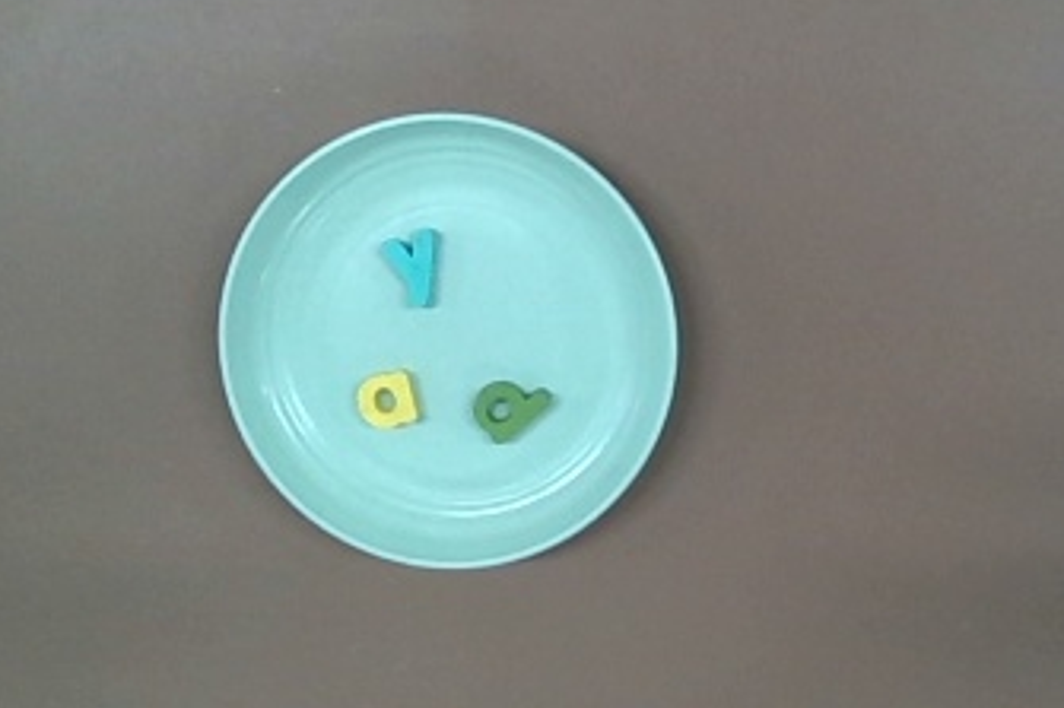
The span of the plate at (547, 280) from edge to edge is 0.197 m.
